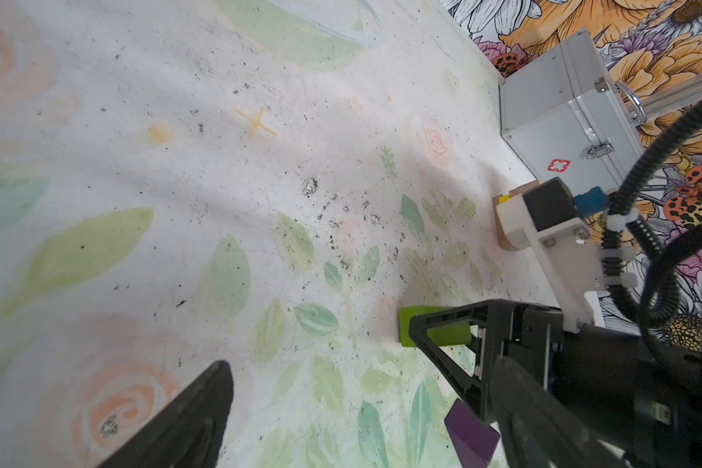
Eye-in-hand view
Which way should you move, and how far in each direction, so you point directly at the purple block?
That's 3.8 inches to the right and 7.3 inches down.
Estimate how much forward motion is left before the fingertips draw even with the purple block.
Approximately 3.1 inches.
